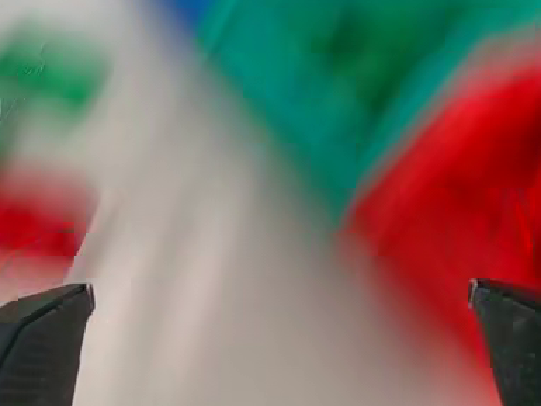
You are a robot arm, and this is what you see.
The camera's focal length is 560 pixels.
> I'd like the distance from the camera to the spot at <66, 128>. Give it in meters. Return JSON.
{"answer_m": 0.255}
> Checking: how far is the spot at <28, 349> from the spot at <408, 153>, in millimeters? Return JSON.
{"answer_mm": 136}
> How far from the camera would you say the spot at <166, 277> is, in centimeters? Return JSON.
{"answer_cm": 20.8}
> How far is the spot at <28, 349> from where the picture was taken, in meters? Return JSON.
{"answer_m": 0.071}
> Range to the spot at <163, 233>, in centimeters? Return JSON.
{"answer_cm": 22.1}
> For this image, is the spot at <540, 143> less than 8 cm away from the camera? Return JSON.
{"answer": false}
